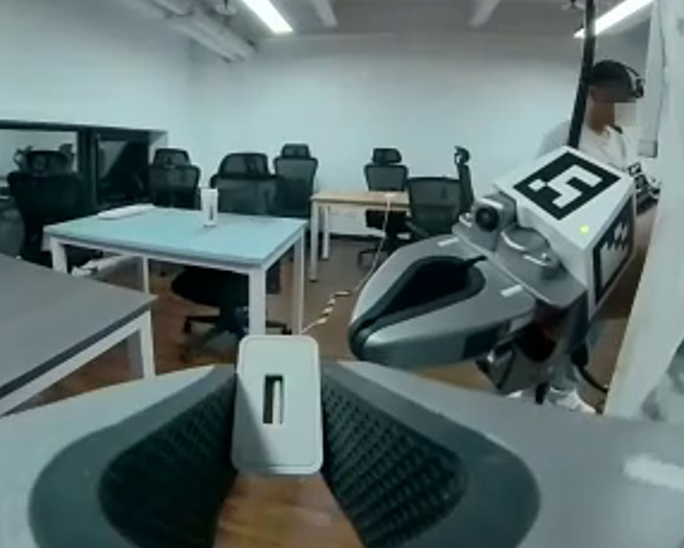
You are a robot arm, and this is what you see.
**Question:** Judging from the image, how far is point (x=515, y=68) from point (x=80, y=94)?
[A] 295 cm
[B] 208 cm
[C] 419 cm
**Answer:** C

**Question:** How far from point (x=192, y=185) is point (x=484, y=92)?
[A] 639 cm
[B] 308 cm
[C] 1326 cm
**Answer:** B

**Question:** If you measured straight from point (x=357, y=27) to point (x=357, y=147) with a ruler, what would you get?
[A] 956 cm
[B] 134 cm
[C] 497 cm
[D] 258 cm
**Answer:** B

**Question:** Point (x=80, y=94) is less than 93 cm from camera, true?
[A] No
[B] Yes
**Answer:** A

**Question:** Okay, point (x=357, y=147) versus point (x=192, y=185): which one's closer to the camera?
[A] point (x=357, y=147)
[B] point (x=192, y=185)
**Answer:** B

